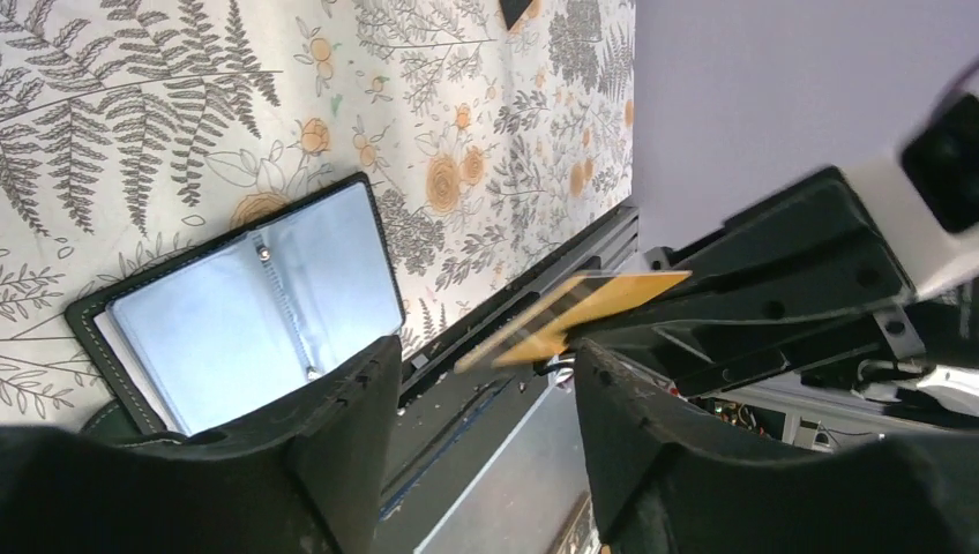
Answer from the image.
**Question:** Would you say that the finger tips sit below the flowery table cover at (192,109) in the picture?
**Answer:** yes

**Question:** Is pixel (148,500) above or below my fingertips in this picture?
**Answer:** below

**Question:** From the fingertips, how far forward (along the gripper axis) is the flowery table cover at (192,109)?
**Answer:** 10.3 centimeters

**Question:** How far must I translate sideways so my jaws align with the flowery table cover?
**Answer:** left: 12.1 centimeters

